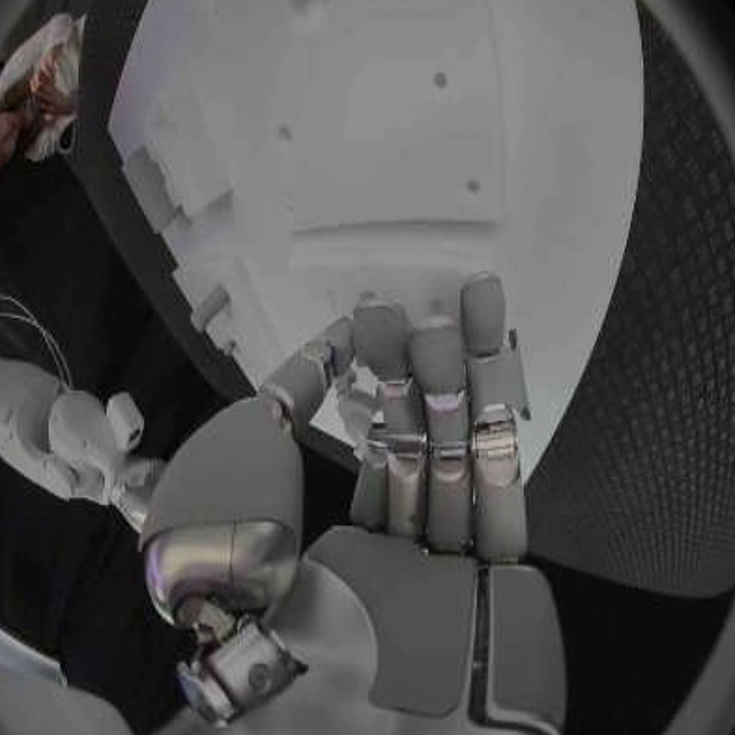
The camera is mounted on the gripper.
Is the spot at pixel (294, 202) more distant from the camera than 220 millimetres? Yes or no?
no
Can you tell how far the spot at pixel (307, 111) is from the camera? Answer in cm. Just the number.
8.3
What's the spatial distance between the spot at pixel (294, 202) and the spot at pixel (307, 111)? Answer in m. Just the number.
0.040
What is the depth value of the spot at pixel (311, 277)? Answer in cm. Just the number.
14.6
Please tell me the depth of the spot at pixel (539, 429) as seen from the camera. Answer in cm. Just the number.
13.9
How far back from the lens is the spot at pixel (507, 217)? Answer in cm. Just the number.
8.3
